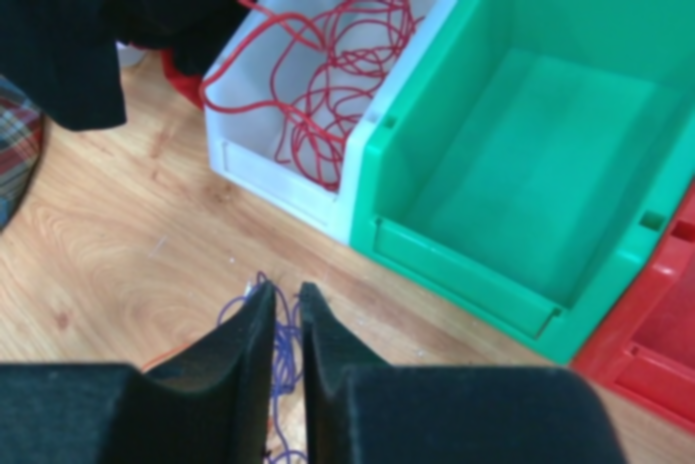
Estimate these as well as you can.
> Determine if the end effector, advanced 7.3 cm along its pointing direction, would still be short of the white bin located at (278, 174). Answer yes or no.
Yes
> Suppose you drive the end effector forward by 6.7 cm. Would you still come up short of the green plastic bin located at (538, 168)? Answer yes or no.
Yes
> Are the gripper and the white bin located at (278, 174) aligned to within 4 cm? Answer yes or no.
No
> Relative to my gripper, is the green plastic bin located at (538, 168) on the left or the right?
Right
